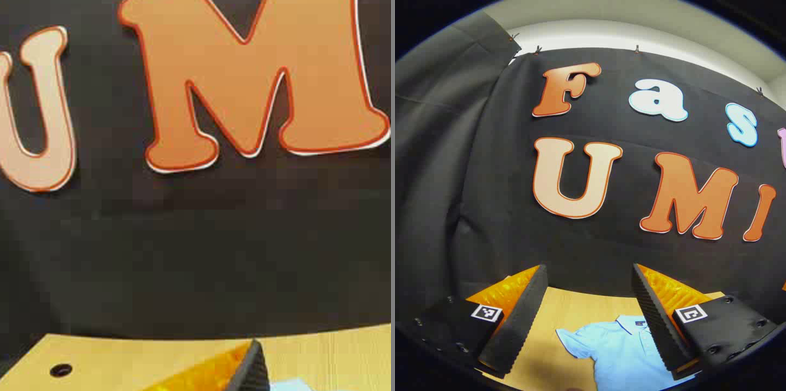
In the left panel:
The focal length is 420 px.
**Question:** So how far away from us is the point at [144, 50] in this picture?
**Answer:** 0.559 m

**Question:** What's the z-distance of the point at [121, 50] from the camera?
**Answer:** 0.580 m

**Question:** How far apart are the point at [370, 97] and the point at [144, 50] in real space, point to point?
**Answer:** 0.326 m

**Question:** At what distance from the camera does the point at [270, 331] appear?
**Answer:** 0.701 m

**Question:** Any idea how far the point at [270, 331] is from the point at [285, 287]?
**Answer:** 0.118 m

**Question:** Please report the distance between the lens and the point at [285, 287].
**Answer:** 0.650 m

**Question:** From this vantage point, how far off is the point at [373, 143]?
**Answer:** 0.499 m

